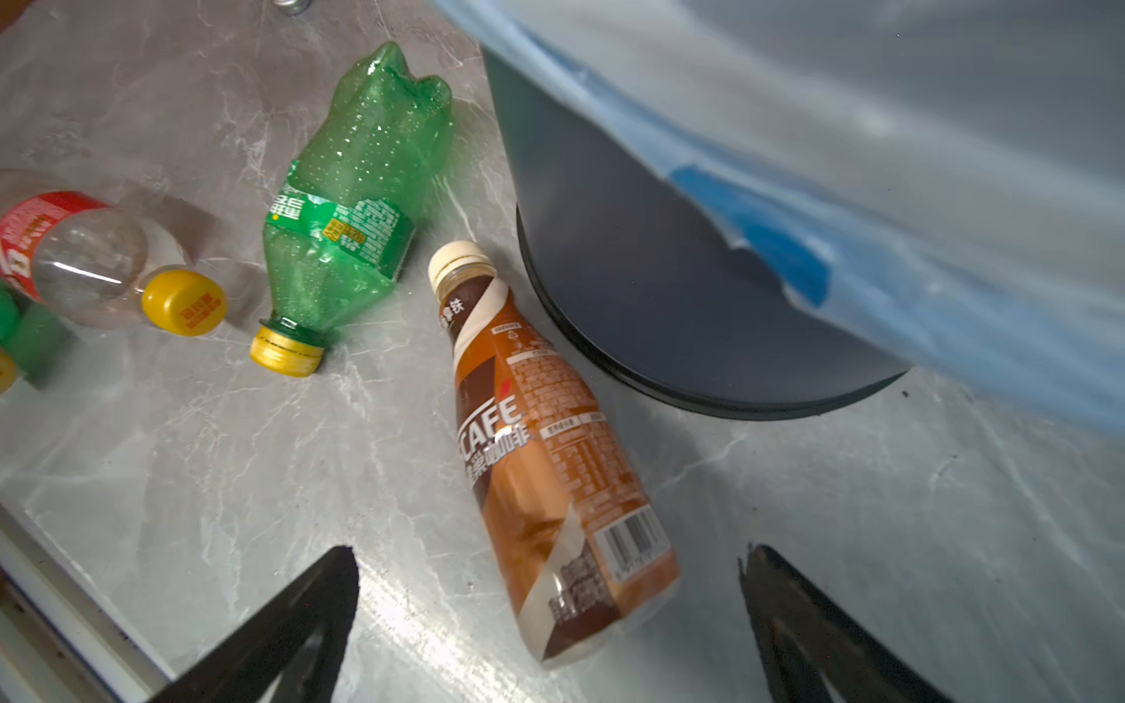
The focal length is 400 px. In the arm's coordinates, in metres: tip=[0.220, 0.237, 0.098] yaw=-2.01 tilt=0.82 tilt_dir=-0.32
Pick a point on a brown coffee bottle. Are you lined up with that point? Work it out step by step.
Brown coffee bottle: at (549, 464)
Spot straight below the gripper: (555, 552)
Gap right in the picture ~ -0.002 m
Gap up in the picture ~ 0.023 m
Picture right, in the arm's axes = (cos(yaw), sin(yaw)) = (cos(-2.01), sin(-2.01)) = (-0.425, -0.905)
Picture up, in the arm's axes = (-sin(yaw), cos(yaw)) = (0.905, -0.425)
Move = gap right * picture right + gap up * picture up = -0.002 * (-0.425, -0.905) + 0.023 * (0.905, -0.425) = (0.022, -0.008) m
Target = tip + move = (0.220, 0.237) + (0.022, -0.008) = (0.242, 0.229) m
Distance to move = sqrt(0.022**2 + (-0.008)**2) = 0.023 m
Lined up (within 0.02 m)? 0.023 >= 0.02, so no
